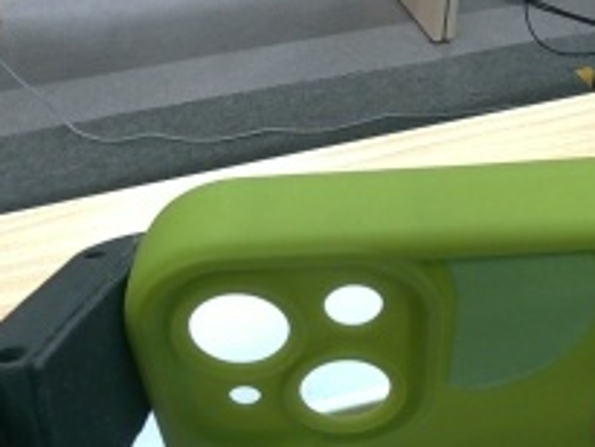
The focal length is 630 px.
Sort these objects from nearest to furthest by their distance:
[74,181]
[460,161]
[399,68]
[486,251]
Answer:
[486,251]
[460,161]
[74,181]
[399,68]

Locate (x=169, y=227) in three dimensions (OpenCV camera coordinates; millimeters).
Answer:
(-14, 0, 72)

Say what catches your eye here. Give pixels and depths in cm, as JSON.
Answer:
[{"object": "phone case", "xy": [436, 370], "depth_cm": 7.4}]

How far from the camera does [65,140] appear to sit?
60.87 inches

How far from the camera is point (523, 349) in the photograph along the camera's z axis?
0.237 ft

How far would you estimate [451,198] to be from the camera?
2.64 inches

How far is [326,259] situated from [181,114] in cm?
156.7

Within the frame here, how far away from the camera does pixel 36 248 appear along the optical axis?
1.063ft

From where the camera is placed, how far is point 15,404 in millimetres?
65

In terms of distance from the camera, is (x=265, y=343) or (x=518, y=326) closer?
(x=518, y=326)

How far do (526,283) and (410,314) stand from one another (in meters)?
0.013

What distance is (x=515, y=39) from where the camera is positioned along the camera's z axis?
1.664m

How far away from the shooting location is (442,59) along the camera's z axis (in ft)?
5.397

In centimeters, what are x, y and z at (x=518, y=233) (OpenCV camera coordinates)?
(2.3, 0.1, 6.4)

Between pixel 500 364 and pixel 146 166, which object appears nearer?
pixel 500 364

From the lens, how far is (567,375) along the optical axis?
0.246ft

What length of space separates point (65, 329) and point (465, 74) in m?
1.630
